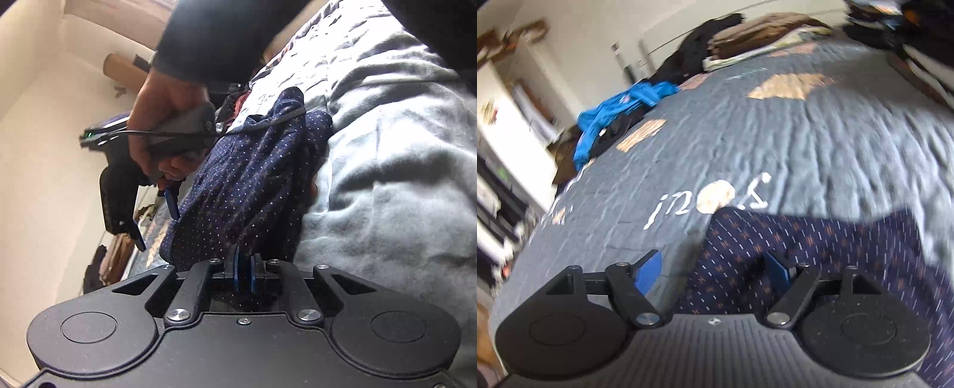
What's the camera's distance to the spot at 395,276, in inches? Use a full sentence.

From the look of it, the spot at 395,276 is 3.2 in from the camera.

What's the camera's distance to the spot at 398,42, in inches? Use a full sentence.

From the look of it, the spot at 398,42 is 5.6 in from the camera.

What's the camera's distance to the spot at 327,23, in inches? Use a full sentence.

From the look of it, the spot at 327,23 is 15.6 in from the camera.

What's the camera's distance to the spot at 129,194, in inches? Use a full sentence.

From the look of it, the spot at 129,194 is 9.1 in from the camera.

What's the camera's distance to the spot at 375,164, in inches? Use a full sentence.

From the look of it, the spot at 375,164 is 5.0 in from the camera.

